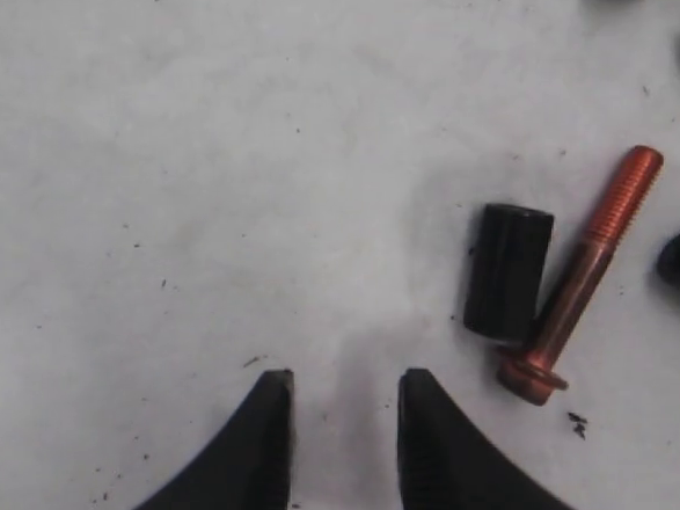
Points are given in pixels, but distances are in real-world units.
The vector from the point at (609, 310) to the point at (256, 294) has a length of 0.109 m.
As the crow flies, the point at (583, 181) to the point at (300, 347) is 0.097 m.
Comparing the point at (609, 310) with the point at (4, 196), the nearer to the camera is the point at (4, 196).
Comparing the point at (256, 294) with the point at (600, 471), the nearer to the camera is the point at (256, 294).
